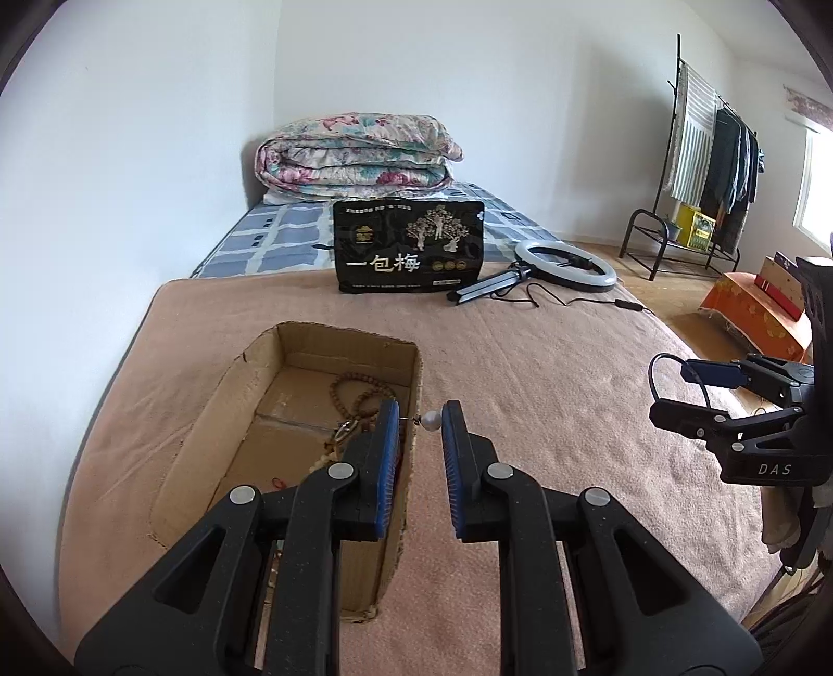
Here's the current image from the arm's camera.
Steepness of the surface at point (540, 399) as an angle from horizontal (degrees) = 0
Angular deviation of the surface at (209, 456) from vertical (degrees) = 11
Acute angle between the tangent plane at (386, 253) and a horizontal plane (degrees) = 68
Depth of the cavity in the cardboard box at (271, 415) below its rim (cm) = 5
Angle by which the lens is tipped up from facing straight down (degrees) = 52
